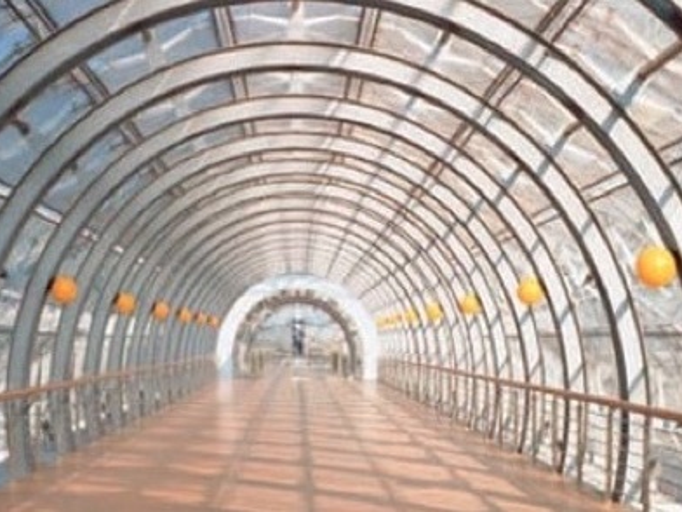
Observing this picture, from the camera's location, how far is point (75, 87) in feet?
41.0

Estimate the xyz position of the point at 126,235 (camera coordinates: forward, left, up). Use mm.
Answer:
(18891, 3438, 320)

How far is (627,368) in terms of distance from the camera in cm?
1309

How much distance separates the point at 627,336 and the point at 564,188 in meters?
1.89

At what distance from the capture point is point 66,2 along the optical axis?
10123mm

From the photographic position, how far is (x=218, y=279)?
3394 centimetres

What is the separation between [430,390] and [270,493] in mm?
16351

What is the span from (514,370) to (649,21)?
16.9m

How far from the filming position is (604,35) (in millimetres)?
10565

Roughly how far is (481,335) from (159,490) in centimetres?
1607

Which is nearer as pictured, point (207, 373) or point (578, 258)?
point (578, 258)

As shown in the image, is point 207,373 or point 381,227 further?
point 207,373

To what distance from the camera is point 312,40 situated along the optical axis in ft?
41.0

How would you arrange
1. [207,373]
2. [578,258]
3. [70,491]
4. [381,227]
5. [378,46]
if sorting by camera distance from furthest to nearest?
[207,373] > [381,227] > [578,258] > [378,46] > [70,491]

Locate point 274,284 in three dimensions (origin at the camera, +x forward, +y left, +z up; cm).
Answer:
(4502, 256, -110)

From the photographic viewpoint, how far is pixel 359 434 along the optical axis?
16.7 m

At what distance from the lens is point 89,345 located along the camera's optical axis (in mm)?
18990

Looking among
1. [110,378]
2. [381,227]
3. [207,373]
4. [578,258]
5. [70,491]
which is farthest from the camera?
[207,373]

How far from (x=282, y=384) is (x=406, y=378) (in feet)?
22.7

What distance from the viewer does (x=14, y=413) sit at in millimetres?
11584

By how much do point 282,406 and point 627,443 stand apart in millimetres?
13920

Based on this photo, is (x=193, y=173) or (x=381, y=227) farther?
(x=381, y=227)

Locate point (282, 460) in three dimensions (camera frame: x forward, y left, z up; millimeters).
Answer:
(12569, 621, -2180)
